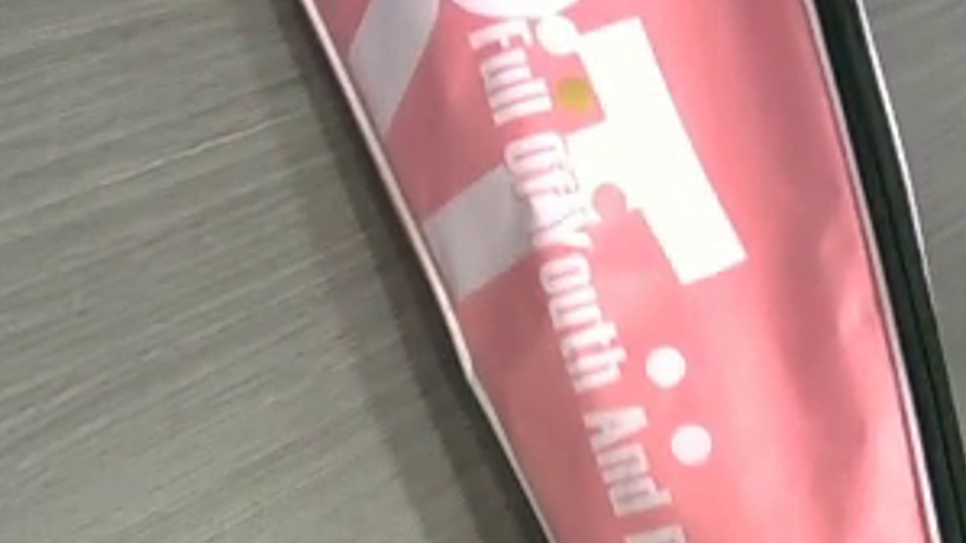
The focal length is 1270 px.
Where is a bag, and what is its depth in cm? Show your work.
Pixel: (586, 21)
Edges: (457, 344), (897, 147)
Apparent span = √((897 - 457)² + (344 - 147)²) = 482 px
Physical span ≈ 14.6 cm
Depth = focal length · physical span / apparent span = 1270 · 14.6 / 482 = 38.5 cm
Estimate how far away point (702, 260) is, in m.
0.383
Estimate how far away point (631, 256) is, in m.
0.379
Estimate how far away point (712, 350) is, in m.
0.380
